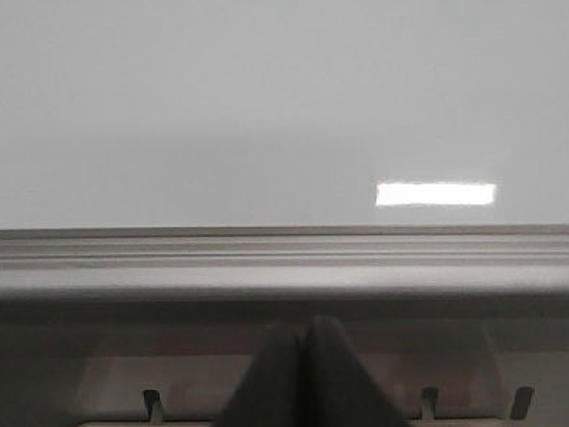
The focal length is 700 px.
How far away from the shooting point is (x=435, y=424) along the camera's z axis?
322 millimetres

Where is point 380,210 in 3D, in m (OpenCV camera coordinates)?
(0.027, -0.001, 0.200)

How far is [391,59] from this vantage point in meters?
0.195

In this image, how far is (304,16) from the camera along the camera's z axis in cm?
19.5

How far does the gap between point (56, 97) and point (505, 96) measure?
0.128m

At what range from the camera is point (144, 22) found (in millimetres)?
197

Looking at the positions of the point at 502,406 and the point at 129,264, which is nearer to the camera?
the point at 129,264

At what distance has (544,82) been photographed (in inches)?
7.62

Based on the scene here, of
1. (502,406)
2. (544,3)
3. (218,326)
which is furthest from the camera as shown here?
(502,406)

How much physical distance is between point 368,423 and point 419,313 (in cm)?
12.9

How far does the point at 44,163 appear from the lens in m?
0.204

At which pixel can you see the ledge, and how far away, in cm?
(300,257), 20.1 cm

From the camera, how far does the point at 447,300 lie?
201 millimetres

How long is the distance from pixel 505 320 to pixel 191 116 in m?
0.111

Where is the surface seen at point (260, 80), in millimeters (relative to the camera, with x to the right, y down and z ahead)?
(-7, -38, 197)

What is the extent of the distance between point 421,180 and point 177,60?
3.05 inches

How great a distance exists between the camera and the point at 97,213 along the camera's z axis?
20.4 centimetres

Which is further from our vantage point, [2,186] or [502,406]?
[502,406]
